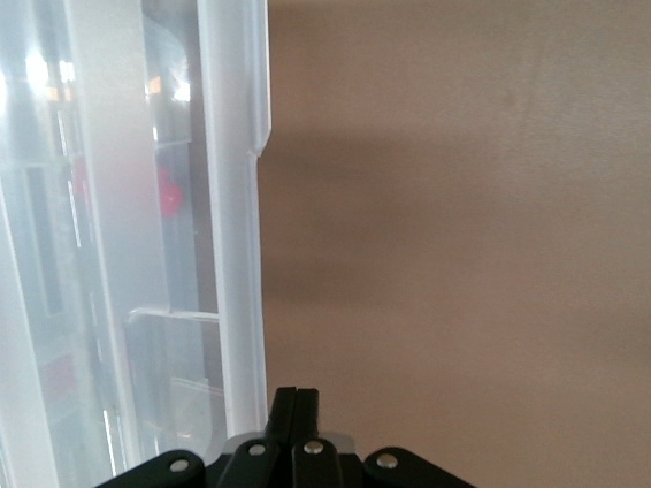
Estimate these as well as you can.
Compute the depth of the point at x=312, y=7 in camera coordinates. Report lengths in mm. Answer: roughly 277 mm
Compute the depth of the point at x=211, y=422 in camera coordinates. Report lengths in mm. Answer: roughly 254 mm
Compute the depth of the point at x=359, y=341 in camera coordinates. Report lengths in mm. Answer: roughly 323 mm
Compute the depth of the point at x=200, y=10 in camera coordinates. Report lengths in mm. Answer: roughly 154 mm
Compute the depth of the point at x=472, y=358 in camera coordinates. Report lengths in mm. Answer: roughly 307 mm
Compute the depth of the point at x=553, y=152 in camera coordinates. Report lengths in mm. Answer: roughly 265 mm
